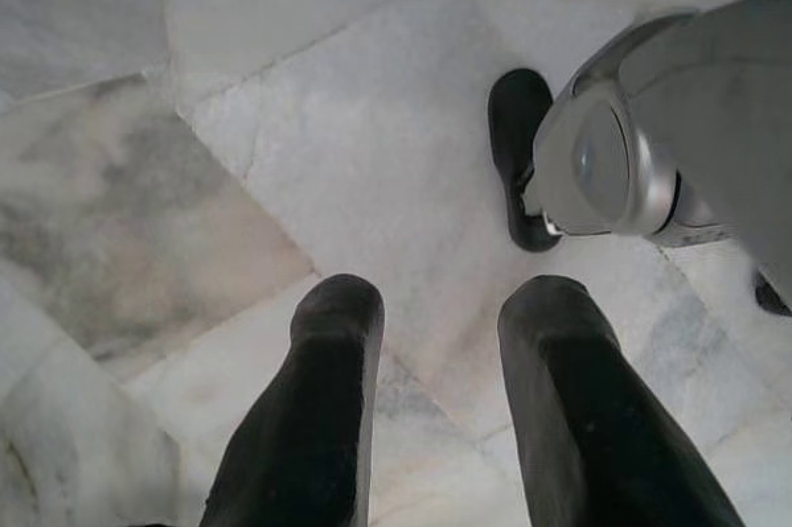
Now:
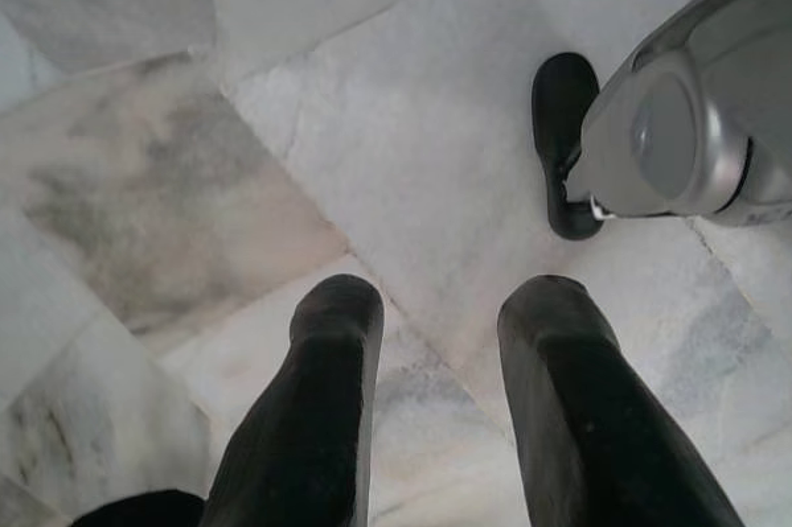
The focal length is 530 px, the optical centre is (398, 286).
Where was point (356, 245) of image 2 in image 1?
[320, 263]
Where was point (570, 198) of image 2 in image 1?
[528, 212]
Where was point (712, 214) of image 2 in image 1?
[650, 235]
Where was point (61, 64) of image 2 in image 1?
[10, 88]
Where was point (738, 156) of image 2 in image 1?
[668, 182]
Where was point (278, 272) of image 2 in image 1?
[242, 293]
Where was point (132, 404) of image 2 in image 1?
[98, 432]
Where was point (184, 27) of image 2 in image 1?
[137, 49]
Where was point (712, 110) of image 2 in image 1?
[641, 139]
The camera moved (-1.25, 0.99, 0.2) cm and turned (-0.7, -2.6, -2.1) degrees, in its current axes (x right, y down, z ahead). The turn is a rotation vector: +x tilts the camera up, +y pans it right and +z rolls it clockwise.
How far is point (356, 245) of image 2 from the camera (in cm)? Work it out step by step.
Match in image 1: (320, 263)
Lens distortion: small
With the camera's turn undone = (320, 263) rotated by (0.7, 2.6, 2.1) degrees = (345, 254)
Parallax in x = 345 - 356 = -11 px
Pixels from centre = 345 - 398 = -53 px
Depth = (focal length · move right - pixels from centre · move ahead) / parallax = (530 · (-1.25) - (-53) · 0.2) / (-11) = (-662.5 - (-10.6)) / (-11) = -651.9 / (-11) = 59.3 cm
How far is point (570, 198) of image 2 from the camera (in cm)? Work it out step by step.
Match in image 1: (528, 212)
Lens distortion: small
With the camera's turn undone = (528, 212) rotated by (0.7, 2.6, 2.1) degrees = (557, 210)
Parallax in x = 557 - 570 = -13 px
Pixels from centre = 557 - 398 = 159 px
Depth = (focal length · move right - pixels from centre · move ahead) / parallax = (530 · (-1.25) - 159 · 0.2) / (-13) = (-662.5 - 31.8) / (-13) = -694.3 / (-13) = 53.4 cm
